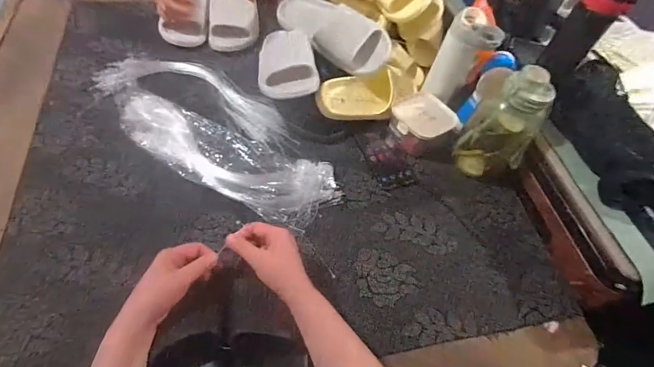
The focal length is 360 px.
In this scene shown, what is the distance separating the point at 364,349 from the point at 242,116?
48.4 cm

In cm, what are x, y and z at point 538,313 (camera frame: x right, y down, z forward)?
(33.4, 20.5, 57.6)

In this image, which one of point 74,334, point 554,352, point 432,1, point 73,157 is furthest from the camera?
point 432,1

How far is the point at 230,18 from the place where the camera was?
812 mm

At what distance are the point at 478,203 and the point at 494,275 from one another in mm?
137

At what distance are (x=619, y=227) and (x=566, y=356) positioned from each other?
21.2cm

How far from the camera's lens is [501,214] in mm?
670

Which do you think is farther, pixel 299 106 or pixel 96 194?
pixel 299 106

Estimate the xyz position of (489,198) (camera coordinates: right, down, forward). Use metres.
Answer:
(0.306, 0.028, 0.688)

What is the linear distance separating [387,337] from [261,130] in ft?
1.41

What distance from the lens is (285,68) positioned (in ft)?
2.14

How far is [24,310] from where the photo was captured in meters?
0.47

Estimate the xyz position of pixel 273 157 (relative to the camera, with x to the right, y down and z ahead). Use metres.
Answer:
(-0.099, -0.049, 0.664)

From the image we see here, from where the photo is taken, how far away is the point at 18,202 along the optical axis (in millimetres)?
553

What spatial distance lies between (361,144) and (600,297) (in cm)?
46.3

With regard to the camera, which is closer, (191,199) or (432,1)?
(191,199)

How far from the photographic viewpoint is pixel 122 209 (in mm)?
573

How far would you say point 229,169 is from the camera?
628 millimetres

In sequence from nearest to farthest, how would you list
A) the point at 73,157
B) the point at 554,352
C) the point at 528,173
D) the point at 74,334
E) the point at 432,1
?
1. the point at 74,334
2. the point at 554,352
3. the point at 73,157
4. the point at 528,173
5. the point at 432,1

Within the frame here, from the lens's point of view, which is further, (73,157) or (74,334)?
(73,157)

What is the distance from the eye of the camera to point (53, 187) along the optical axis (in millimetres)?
570

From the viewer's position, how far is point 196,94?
2.371ft

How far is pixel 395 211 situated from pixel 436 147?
169mm
